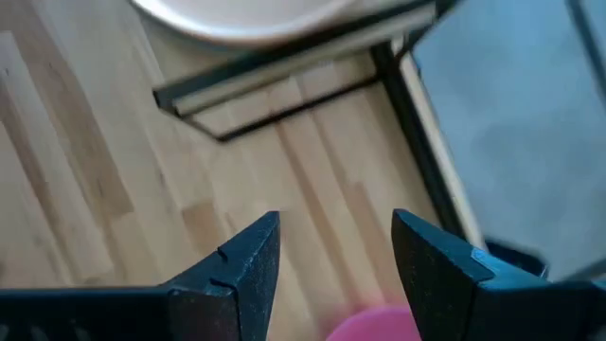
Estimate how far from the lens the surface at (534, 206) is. Looks like 131.5 centimetres.
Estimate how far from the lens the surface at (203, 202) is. Looks like 34.8 centimetres.
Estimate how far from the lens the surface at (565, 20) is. Looks like 133.9 centimetres.
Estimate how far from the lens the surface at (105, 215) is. Looks like 33.7 centimetres.
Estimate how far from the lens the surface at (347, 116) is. Looks like 36.6 centimetres.
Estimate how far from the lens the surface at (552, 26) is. Looks like 133.3 centimetres.
